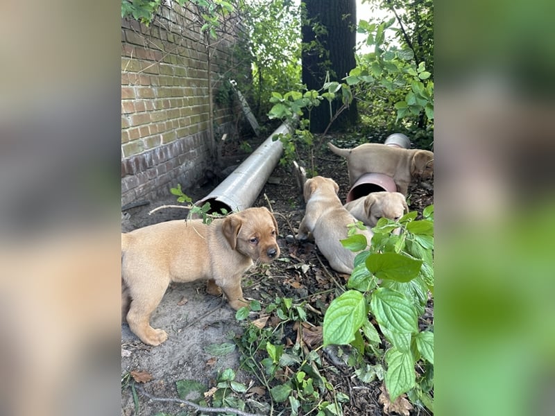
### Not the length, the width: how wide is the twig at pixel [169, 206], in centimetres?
0.6 centimetres or so.

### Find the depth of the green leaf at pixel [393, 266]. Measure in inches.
Looks like 25.5 inches.

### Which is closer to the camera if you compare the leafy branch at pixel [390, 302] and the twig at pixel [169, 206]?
The leafy branch, it seems.

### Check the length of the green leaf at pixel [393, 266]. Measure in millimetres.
It comes to about 79 millimetres.

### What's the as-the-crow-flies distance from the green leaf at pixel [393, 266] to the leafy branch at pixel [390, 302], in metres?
My estimate is 0.067 metres.

